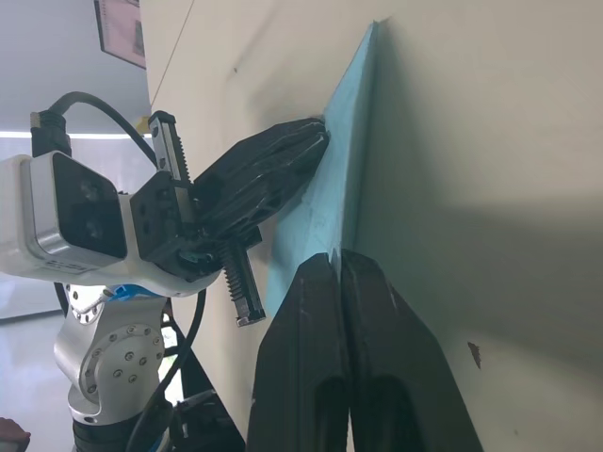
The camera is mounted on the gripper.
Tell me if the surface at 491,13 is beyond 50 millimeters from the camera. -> Yep
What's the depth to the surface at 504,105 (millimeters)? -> 89 millimeters
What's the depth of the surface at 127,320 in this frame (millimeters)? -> 249 millimeters
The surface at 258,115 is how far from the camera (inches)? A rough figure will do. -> 9 inches
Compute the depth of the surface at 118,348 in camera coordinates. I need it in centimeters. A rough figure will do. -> 25 centimeters
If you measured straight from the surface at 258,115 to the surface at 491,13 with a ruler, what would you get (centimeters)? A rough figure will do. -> 16 centimeters
